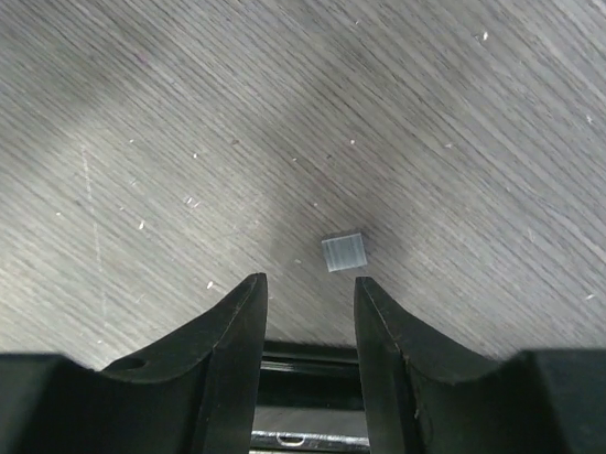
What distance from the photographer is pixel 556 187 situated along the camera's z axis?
147mm

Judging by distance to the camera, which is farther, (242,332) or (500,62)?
(500,62)

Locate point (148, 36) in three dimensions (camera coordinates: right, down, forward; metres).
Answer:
(-0.051, -0.063, 0.146)

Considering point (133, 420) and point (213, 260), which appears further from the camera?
point (213, 260)

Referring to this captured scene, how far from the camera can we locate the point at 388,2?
0.443ft

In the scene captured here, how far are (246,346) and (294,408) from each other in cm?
6.8

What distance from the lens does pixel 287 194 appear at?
158mm

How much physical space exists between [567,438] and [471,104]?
0.131 meters

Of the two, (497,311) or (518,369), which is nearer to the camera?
(518,369)

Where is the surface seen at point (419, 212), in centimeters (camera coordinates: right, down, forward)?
(4.2, -0.5, 15.5)

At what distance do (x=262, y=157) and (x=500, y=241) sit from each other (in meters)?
0.092

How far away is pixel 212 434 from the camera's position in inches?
2.87

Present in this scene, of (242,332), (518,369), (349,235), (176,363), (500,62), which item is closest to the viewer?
(518,369)

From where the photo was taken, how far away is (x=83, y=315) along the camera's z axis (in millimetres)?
183

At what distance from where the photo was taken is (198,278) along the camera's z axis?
17.2 centimetres

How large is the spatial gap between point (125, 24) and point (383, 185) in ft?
0.337

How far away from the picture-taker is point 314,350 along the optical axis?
17.7 cm

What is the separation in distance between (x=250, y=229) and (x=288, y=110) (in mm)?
46

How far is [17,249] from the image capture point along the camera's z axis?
176mm

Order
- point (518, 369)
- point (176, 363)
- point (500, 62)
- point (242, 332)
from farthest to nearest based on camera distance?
point (500, 62)
point (242, 332)
point (176, 363)
point (518, 369)

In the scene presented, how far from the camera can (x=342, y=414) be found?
0.521 feet

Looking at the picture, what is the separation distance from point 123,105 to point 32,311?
0.099m

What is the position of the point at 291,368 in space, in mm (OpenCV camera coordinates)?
(-5, 57, 174)
